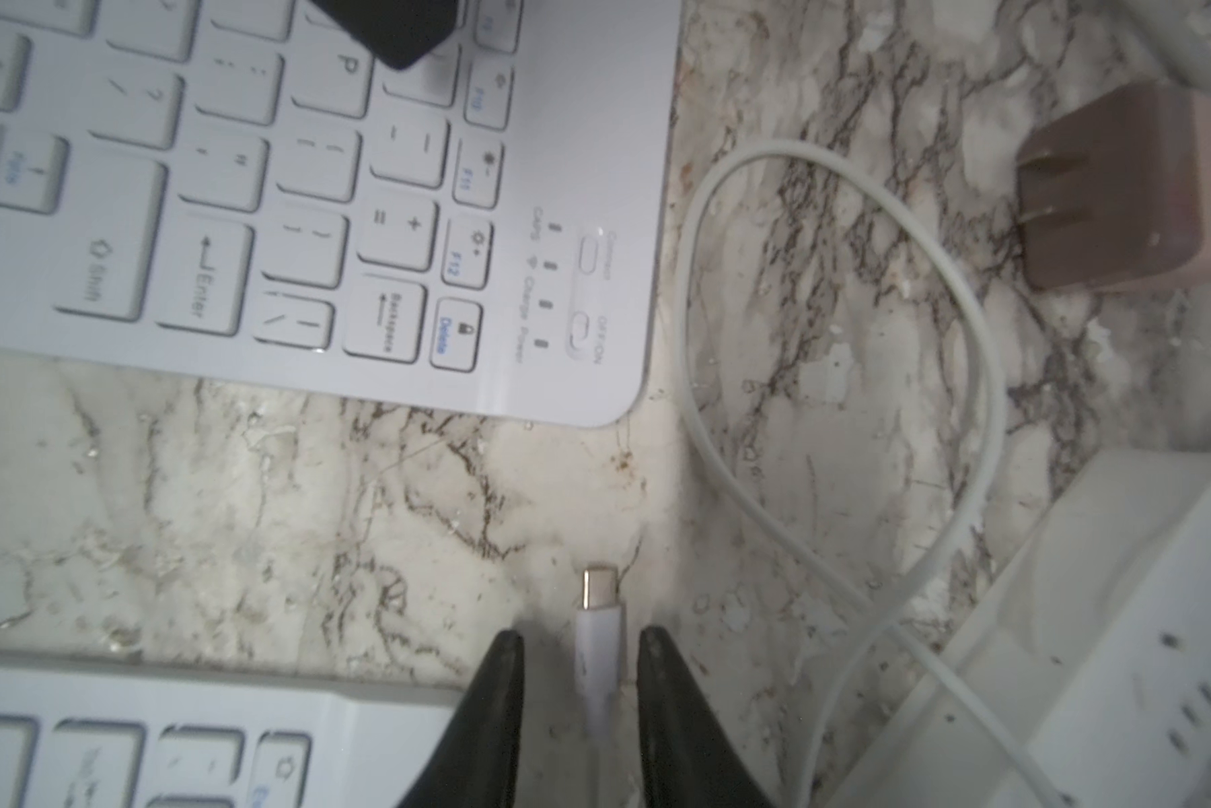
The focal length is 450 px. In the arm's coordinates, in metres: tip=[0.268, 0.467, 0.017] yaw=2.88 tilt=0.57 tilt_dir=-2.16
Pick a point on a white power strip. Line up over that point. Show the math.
White power strip: pixel (1072, 665)
Where the gripper would land: (565, 644)
Gap right in the picture: about 0.108 m
Gap up in the picture: about -0.002 m
Picture right, in the arm's axes = (cos(yaw), sin(yaw)) = (cos(2.88), sin(2.88)) = (-0.966, 0.259)
Picture up, in the arm's axes = (-sin(yaw), cos(yaw)) = (-0.259, -0.966)
Move = gap right * picture right + gap up * picture up = 0.108 * (-0.966, 0.259) + (-0.002) * (-0.259, -0.966) = (-0.104, 0.030) m
Goal = tip + move = (0.268, 0.467) + (-0.104, 0.030) = (0.164, 0.497) m
Distance to move = sqrt((-0.104)^2 + 0.030^2) = 0.108 m
Lined up before the move (within 0.02 m)? 0.108 >= 0.02, so no
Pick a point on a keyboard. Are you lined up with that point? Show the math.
Keyboard: pixel (409, 209)
Where the gripper would land: (565, 644)
Gap right in the picture: about -0.036 m
Gap up in the picture: about 0.089 m
Picture right, in the arm's axes = (cos(yaw), sin(yaw)) = (cos(2.88), sin(2.88)) = (-0.966, 0.259)
Picture up, in the arm's axes = (-sin(yaw), cos(yaw)) = (-0.259, -0.966)
Move = gap right * picture right + gap up * picture up = -0.036 * (-0.966, 0.259) + 0.089 * (-0.259, -0.966) = (0.012, -0.095) m
Goal = tip + move = (0.268, 0.467) + (0.012, -0.095) = (0.280, 0.372) m
Distance to move = sqrt(0.012^2 + (-0.095)^2) = 0.096 m
Lined up (within 0.02 m)? 0.096 >= 0.02, so no
